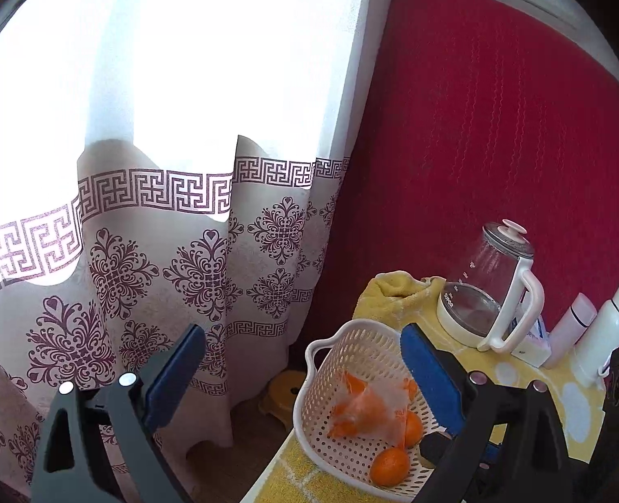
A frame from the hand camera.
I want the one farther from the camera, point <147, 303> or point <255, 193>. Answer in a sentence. Point <255, 193> is more distant.
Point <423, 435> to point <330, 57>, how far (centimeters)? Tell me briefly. Somewhere around 68.1cm.
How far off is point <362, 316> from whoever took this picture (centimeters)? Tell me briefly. 36.7cm or so.
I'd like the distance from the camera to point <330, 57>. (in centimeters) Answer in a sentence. That's 44.2cm.
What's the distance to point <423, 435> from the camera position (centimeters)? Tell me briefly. Close to 19.1cm.
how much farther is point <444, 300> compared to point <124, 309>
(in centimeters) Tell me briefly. Just about 9.2cm.
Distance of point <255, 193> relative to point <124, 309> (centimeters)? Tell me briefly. roughly 31.5cm
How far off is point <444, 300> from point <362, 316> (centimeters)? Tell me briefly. approx 15.6cm
